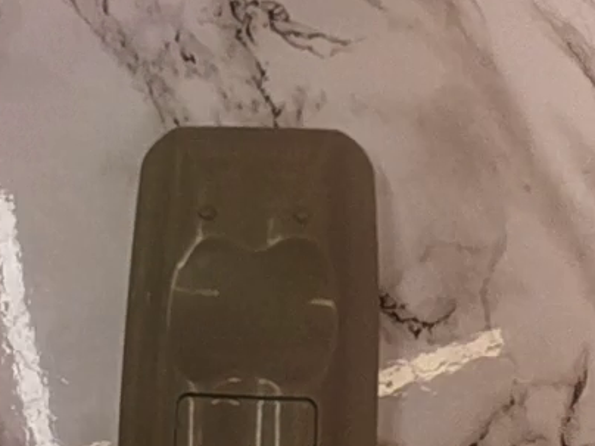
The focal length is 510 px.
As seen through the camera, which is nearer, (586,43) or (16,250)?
(16,250)

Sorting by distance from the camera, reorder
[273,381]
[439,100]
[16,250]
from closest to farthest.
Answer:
[273,381] → [16,250] → [439,100]

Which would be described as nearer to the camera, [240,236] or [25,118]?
[240,236]

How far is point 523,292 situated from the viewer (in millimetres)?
117

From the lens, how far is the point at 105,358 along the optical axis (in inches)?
4.05

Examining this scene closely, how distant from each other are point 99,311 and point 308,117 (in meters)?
0.069

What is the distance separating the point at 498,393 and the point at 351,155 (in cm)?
6.4

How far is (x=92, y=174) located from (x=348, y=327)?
0.072 metres

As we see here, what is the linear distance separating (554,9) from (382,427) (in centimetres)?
14.4

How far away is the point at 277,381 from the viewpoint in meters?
0.082

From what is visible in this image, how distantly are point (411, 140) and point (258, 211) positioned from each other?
5.3 cm

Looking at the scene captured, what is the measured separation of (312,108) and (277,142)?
32 millimetres

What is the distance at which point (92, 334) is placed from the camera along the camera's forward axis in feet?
0.342

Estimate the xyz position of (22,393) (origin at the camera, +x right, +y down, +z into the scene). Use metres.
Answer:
(-0.061, 0.039, 0.098)

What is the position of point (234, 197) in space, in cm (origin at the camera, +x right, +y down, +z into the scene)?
(-1.2, -0.5, 9.4)

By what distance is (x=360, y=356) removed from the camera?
8.7 cm

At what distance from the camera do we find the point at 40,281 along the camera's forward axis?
10.7 cm

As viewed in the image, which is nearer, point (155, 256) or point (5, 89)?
point (155, 256)

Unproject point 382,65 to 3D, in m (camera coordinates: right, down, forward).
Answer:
(0.024, -0.043, 0.134)

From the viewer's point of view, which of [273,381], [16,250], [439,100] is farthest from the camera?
[439,100]

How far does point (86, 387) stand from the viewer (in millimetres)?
100

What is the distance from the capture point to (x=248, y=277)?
88 millimetres

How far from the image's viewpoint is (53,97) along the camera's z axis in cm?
12.3
